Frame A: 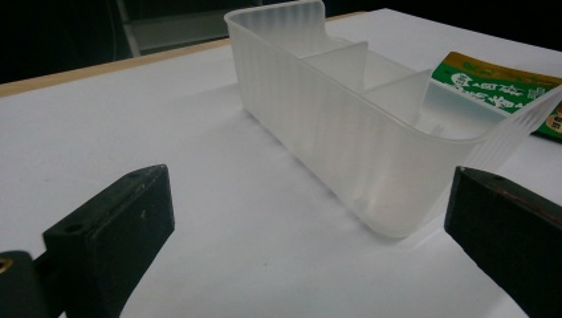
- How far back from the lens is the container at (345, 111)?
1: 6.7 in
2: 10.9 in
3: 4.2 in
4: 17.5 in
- 1
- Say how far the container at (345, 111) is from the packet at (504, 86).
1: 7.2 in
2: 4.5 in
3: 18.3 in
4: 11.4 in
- 4
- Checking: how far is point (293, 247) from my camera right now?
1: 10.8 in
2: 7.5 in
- 2
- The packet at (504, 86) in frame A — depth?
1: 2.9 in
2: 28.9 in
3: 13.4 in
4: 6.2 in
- 3
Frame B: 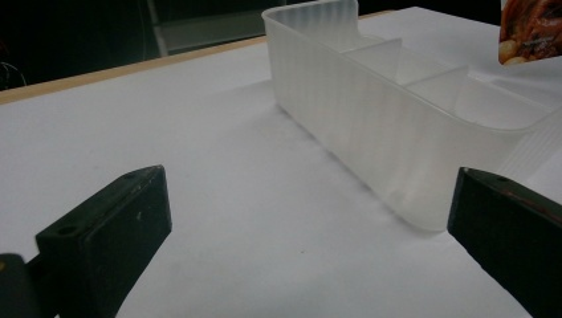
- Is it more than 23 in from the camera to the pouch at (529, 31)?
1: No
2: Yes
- 1
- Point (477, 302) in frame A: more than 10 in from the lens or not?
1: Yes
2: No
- 2
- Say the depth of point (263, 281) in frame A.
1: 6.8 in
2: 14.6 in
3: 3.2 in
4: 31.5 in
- 1
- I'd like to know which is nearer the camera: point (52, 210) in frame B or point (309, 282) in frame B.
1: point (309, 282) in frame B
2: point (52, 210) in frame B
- 1
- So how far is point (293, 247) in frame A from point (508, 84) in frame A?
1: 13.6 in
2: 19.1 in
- 1
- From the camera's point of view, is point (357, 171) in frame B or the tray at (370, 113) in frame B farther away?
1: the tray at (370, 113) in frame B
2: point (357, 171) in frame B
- 2
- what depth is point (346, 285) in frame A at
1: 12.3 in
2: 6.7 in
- 2
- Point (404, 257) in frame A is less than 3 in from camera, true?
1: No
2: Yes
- 1
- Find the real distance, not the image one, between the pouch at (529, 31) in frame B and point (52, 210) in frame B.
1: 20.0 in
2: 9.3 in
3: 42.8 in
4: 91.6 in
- 1
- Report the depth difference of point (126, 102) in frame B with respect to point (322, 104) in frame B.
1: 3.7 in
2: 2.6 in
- 1
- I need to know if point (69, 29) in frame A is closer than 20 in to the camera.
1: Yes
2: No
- 2
